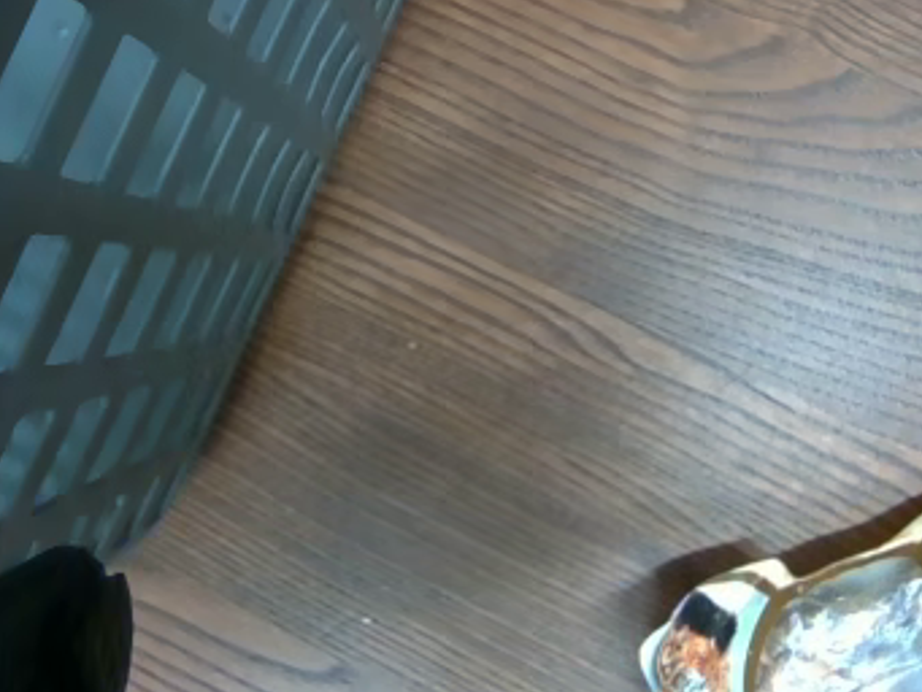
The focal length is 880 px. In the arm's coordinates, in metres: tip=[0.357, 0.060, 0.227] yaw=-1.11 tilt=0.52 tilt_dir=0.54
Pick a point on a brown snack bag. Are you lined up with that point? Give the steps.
Brown snack bag: pixel (831, 671)
Where the gripper would land: (562, 418)
Gap right in the picture ≈ 0.094 m
Gap up in the picture ≈ -0.085 m
Picture right, in the arm's axes = (cos(yaw), sin(yaw)) = (cos(-1.11), sin(-1.11)) = (0.445, -0.896)
Picture up, in the arm's axes = (-sin(yaw), cos(yaw)) = (0.896, 0.445)
Move = gap right × picture right + gap up × picture up = 0.094 × (0.445, -0.896) + (-0.085) × (0.896, 0.445) = (-0.034, -0.122) m
Goal = tip + move = (0.357, 0.060) + (-0.034, -0.122) = (0.323, -0.062) m
Distance to move = √((-0.034)² + (-0.122)²) = 0.127 m
Lined up (within 0.02 m)? 0.127 ≥ 0.02, so no
